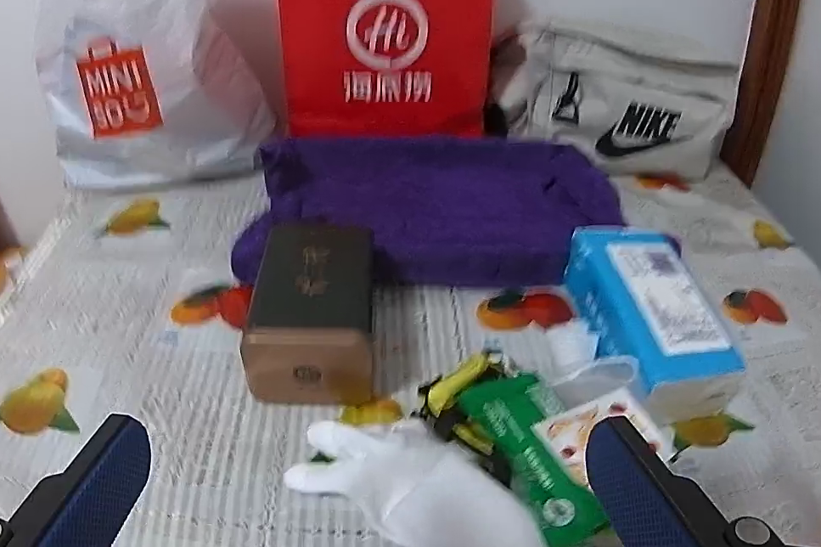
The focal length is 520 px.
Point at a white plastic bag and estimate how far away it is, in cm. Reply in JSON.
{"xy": [131, 47], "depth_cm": 41.8}
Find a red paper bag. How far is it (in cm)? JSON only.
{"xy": [383, 19], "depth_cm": 49.7}
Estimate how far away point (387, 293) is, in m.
0.422
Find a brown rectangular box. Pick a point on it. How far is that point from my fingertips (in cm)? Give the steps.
Where the fingertips would meet: pixel (368, 406), depth ≈ 13.1 cm
Brown rectangular box: pixel (312, 314), depth ≈ 31.7 cm
Forward = object depth − fingertip depth = 31.7 − 13.1 = 18.6 cm
Right of the fingertips ≈ -3.5 cm
Down from the fingertips ≈ -0.8 cm
Total distance = √(forward² + right² + down²) = √(18.6² + (-3.5)² + (-0.8)²) = 18.9 cm
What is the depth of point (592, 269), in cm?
36.8
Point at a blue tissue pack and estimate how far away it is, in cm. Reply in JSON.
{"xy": [653, 317], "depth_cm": 32.0}
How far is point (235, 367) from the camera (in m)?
0.363
